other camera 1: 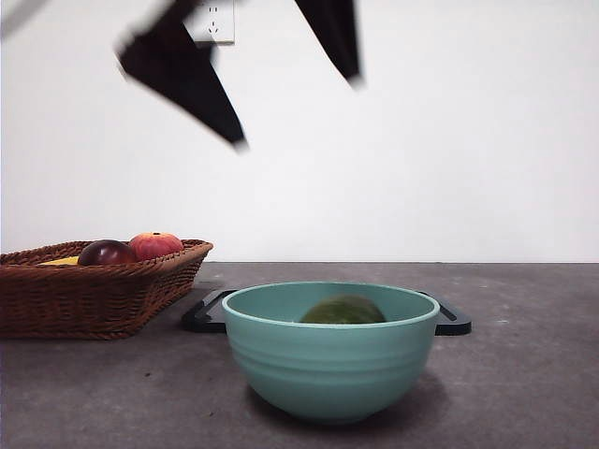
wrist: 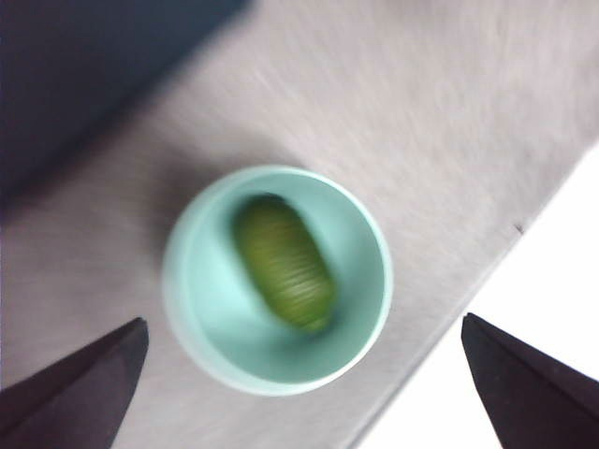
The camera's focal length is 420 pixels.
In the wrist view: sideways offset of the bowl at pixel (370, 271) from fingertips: 3.7 cm to the right
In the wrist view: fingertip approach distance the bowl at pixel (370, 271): 12.5 cm
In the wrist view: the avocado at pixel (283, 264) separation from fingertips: 11.7 cm
